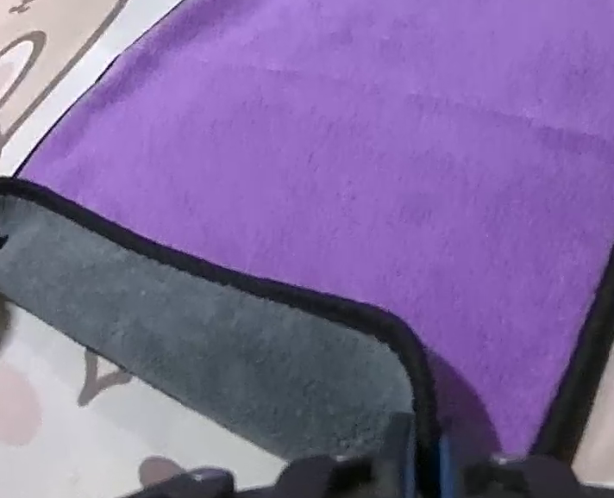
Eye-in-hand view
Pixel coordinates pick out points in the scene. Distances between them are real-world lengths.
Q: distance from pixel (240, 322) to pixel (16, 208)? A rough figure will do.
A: I'd say 15 cm.
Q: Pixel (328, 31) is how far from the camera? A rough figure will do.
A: It's 30 cm away.
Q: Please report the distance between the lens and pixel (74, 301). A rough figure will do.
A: The depth is 24 cm.
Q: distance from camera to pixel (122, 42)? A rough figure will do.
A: The depth is 38 cm.
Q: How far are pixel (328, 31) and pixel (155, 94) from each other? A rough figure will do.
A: About 9 cm, straight-line.
